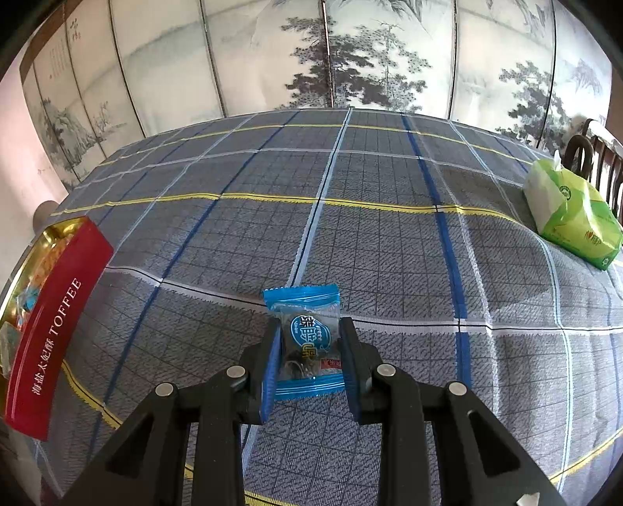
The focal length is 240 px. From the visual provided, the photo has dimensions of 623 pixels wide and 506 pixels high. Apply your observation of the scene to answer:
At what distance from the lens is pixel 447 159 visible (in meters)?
0.26

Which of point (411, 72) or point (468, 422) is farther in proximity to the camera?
point (411, 72)

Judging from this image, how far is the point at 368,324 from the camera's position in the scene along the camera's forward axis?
127mm

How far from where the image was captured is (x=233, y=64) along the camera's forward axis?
72.6 cm

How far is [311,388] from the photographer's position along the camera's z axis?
0.334 feet

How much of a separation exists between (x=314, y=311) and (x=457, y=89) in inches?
41.17

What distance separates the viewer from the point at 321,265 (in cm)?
15.9

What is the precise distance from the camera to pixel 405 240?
0.17 m

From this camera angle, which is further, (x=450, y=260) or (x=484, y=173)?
(x=484, y=173)

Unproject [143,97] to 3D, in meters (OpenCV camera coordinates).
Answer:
(-0.827, -0.787, 0.789)

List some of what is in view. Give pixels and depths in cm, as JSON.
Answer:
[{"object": "blue candy", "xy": [305, 338], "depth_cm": 11.0}, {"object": "tabletop", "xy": [390, 252], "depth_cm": 16.2}]

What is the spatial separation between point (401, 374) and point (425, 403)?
1.5cm

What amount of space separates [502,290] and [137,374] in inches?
9.83

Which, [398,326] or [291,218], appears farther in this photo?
[291,218]

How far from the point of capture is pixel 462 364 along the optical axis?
0.10 meters

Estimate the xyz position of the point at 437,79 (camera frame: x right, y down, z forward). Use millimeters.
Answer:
(484, -678, 655)

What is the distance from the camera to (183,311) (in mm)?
142

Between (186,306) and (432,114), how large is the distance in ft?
3.43
